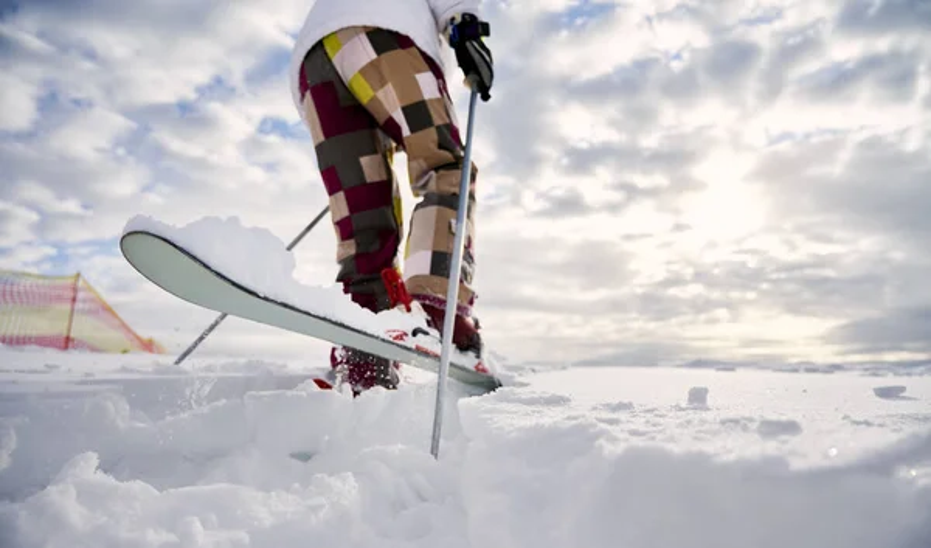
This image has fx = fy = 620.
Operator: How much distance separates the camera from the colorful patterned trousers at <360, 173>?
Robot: 2.12m.
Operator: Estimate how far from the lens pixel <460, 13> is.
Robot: 2.05m.
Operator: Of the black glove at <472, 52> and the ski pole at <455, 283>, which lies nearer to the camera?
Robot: The ski pole.
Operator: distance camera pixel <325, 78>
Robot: 2.10m.
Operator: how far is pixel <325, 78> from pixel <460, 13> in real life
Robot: 0.50m.
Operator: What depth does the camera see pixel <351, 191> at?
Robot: 2.12m.
